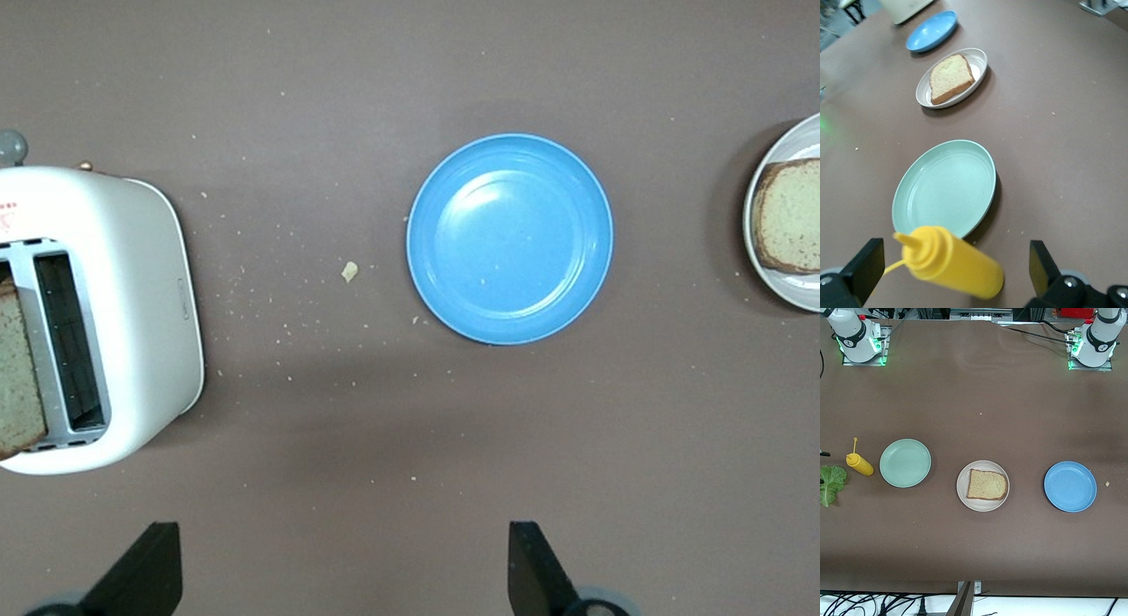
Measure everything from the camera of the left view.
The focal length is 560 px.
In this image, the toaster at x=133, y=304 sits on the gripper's left.
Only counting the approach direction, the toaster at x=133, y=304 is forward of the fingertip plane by 25 cm.
